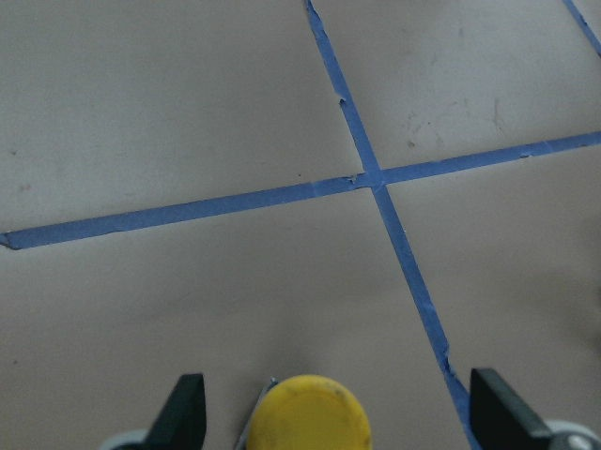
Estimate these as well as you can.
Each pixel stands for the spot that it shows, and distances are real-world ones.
[INFO] spatial distance the spot at pixel (312, 382) to the spot at pixel (66, 347): 126 millimetres
[INFO] line length the spot at pixel (203, 403) to the spot at pixel (448, 423): 133 millimetres
[INFO] depth of the spot at pixel (66, 347): 198 millimetres
